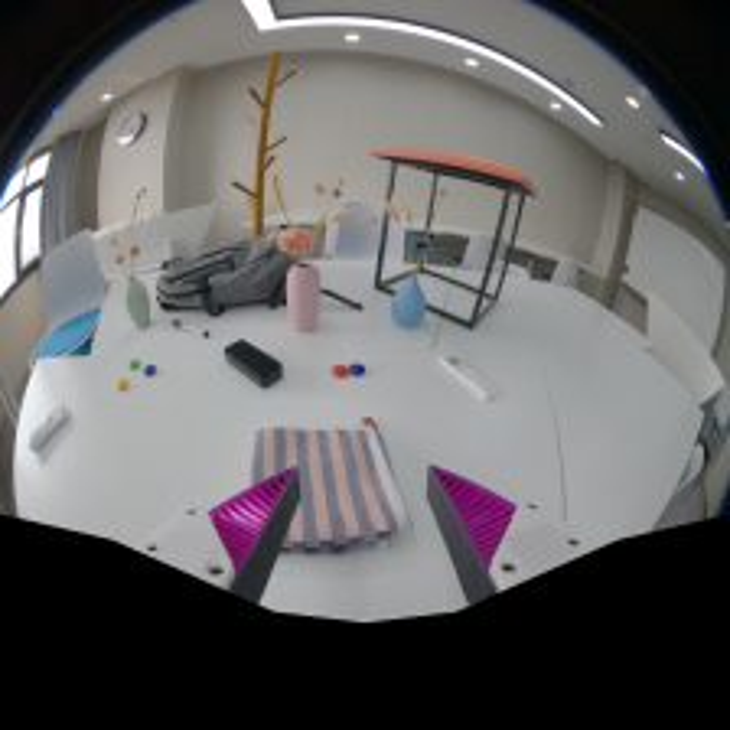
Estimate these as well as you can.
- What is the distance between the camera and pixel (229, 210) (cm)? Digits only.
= 223
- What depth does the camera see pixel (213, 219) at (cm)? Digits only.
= 225
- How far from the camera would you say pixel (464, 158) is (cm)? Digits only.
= 51
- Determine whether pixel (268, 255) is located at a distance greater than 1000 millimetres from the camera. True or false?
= false
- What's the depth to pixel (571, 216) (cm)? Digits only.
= 259
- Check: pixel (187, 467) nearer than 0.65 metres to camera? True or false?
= true
